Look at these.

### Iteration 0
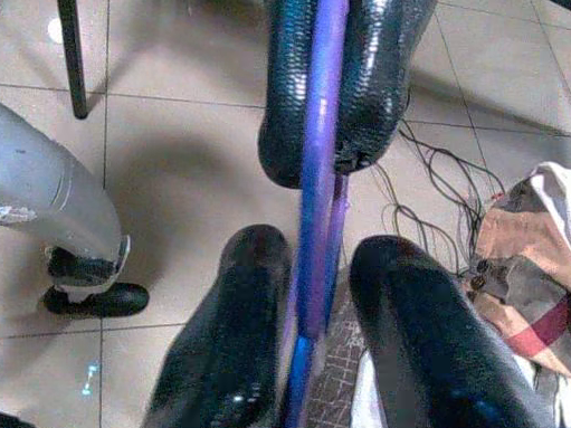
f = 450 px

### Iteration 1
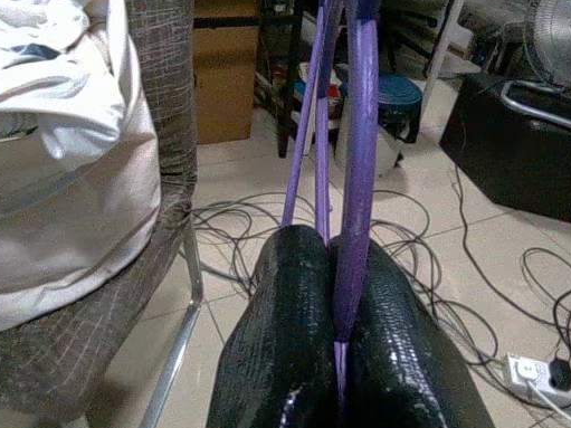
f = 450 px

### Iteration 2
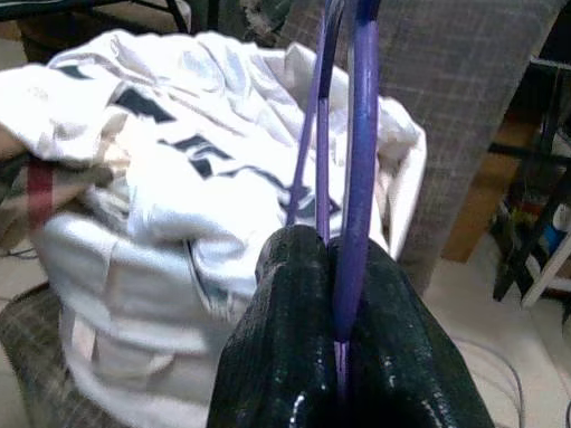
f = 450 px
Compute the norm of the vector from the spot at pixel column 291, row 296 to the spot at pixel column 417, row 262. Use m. approx 0.60 metres
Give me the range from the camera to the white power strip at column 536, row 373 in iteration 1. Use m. The depth is 1.01 metres.
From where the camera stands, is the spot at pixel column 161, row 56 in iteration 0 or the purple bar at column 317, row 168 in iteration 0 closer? The purple bar at column 317, row 168 in iteration 0 is closest.
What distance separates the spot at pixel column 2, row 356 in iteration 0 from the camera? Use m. The depth is 0.75 metres.
